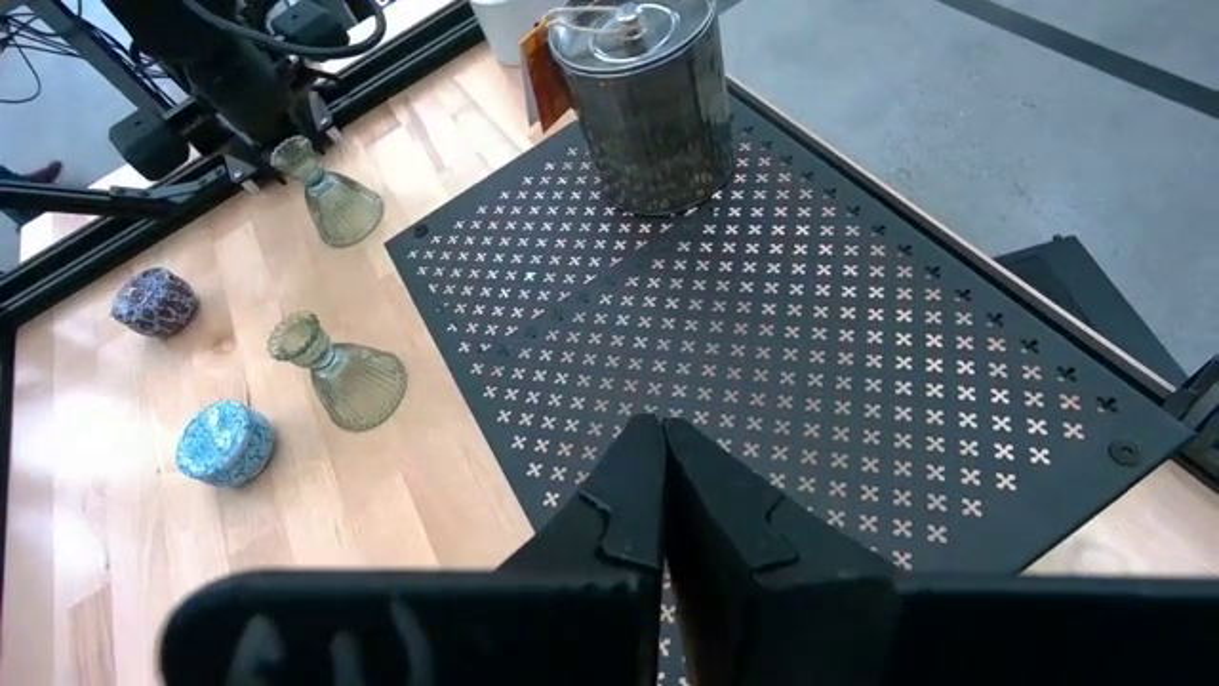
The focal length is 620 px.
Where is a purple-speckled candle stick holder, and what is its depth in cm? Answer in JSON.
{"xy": [155, 307], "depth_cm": 56.3}
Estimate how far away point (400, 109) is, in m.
0.683
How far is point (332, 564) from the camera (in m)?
0.424
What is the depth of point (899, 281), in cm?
27.0
